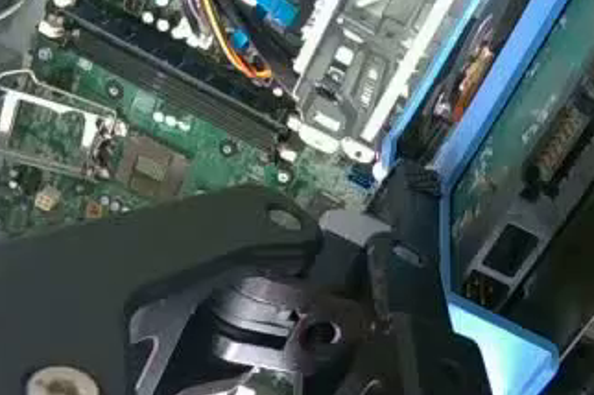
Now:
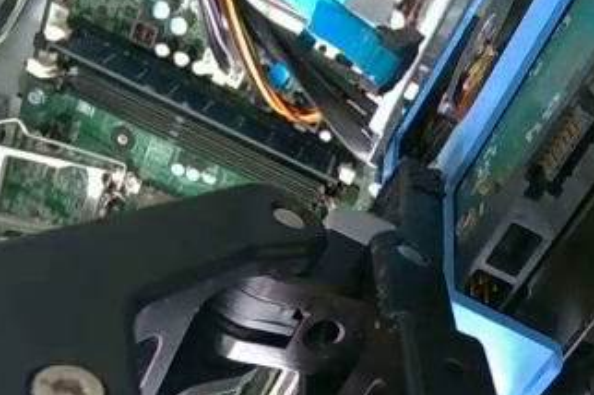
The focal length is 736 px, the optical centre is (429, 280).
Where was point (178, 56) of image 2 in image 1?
[160, 23]
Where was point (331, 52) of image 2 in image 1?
[279, 22]
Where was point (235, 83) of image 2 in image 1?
[205, 46]
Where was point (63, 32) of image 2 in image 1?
[69, 0]
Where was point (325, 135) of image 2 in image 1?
[277, 91]
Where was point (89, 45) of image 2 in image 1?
[90, 11]
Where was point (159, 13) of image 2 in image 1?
out of view
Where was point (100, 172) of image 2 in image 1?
[95, 117]
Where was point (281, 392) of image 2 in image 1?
hidden
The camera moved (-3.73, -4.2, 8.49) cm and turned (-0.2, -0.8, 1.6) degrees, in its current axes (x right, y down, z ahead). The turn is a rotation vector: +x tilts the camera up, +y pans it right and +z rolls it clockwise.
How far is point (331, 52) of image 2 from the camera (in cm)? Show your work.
Same point in image 1: (279, 22)
Lens distortion: small
Corrected for the turn = (279, 22) rotated by (0.2, 0.8, -1.6) degrees = (282, 24)
Disparity in x = 282 - 331 = -49 px
Pixels from centre = 282 - 429 = -147 px
Depth = (focal length * move right - pixels from centre * move ahead) / disparity = (736 * (-3.73) - (-147) * 8.49) / (-49) = (-2745.28 - (-1248.03)) / (-49) = -1497.25 / (-49) = 30.6 cm
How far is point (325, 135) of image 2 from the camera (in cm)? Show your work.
Same point in image 1: (277, 91)
Lens distortion: small
Corrected for the turn = (277, 91) rotated by (0.2, 0.8, -1.6) degrees = (282, 93)
Disparity in x = 282 - 325 = -43 px
Pixels from centre = 282 - 429 = -147 px
Depth = (focal length * move right - pixels from centre * move ahead) / disparity = (736 * (-3.73) - (-147) * 8.49) / (-43) = (-2745.28 - (-1248.03)) / (-43) = -1497.25 / (-43) = 34.8 cm
